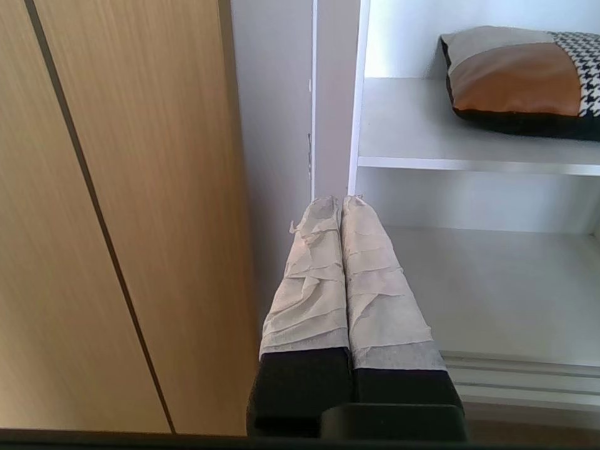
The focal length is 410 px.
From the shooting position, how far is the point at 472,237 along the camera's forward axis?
4.051 feet

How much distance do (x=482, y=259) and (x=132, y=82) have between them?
3.465 ft

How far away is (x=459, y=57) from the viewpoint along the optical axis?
836 mm

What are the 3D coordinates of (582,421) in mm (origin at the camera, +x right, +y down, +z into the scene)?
(599, 417, 854)

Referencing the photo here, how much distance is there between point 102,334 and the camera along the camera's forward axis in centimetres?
56.1

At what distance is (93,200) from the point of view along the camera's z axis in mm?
444

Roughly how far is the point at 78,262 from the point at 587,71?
0.81 metres

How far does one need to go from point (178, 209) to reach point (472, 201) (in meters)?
1.01

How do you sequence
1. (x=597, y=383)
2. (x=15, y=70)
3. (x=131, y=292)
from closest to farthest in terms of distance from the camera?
(x=15, y=70), (x=131, y=292), (x=597, y=383)

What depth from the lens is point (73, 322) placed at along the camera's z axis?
0.55m

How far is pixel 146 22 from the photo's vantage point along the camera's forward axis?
0.35m

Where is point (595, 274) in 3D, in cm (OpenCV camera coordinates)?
(78.7, 13.3, 108.2)

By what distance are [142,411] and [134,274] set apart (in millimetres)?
304

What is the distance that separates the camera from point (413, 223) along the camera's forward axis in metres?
1.29

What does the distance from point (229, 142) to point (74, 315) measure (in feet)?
1.12

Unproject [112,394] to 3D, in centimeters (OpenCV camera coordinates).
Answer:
(-30.0, 27.1, 63.9)

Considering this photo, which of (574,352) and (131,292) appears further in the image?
(574,352)

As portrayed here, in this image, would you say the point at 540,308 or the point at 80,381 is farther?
the point at 540,308

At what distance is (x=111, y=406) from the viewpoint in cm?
66.5

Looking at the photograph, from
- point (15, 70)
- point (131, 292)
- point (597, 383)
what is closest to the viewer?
point (15, 70)

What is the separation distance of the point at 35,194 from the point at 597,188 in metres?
1.31

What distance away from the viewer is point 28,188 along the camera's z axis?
44.1 cm
